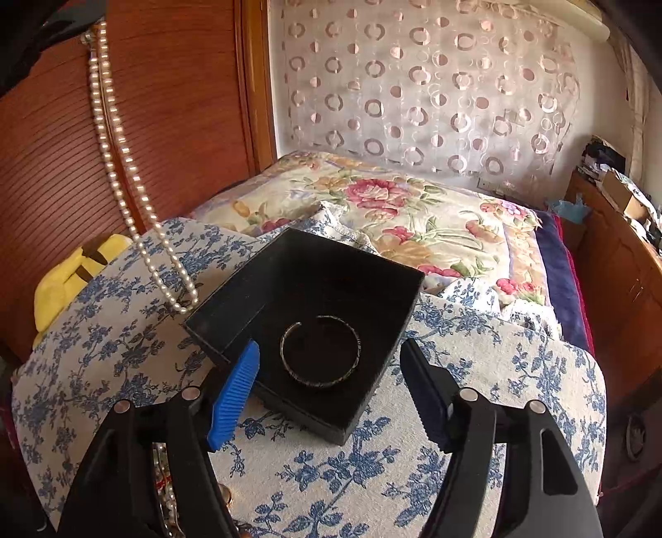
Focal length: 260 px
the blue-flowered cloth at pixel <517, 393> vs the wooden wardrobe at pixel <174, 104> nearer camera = the blue-flowered cloth
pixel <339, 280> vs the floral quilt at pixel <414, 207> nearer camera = pixel <339, 280>
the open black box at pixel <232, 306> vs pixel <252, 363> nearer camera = pixel <252, 363>
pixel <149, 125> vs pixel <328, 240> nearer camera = pixel <328, 240>
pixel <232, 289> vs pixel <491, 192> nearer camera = pixel <232, 289>
